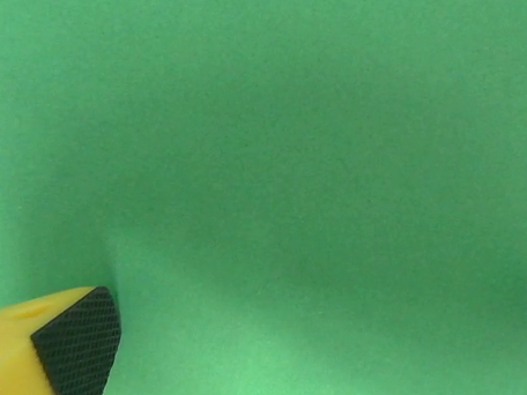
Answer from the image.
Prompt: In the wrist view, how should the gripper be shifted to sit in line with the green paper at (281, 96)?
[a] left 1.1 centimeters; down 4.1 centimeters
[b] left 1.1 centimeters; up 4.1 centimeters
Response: [b]

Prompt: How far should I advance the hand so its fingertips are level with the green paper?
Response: 1.6 centimeters

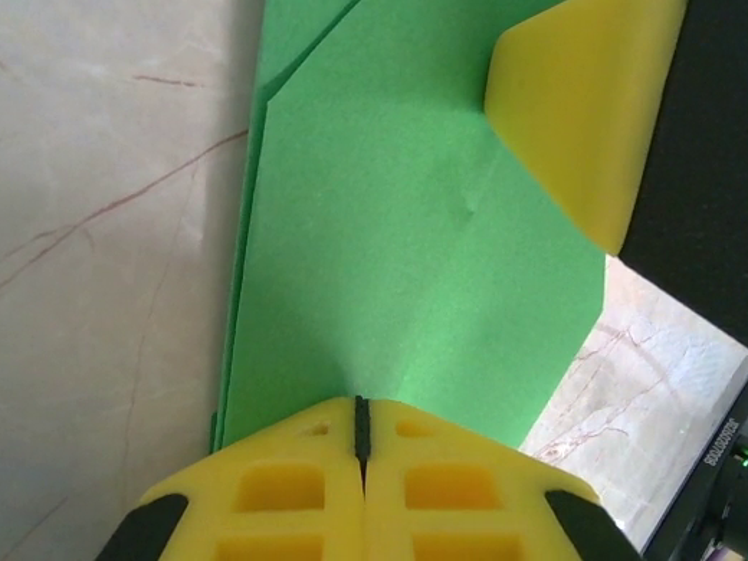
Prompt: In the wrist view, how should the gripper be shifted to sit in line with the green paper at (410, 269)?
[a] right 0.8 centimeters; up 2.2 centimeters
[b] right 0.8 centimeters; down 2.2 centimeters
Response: [a]

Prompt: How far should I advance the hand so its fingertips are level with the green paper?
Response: 1.5 centimeters

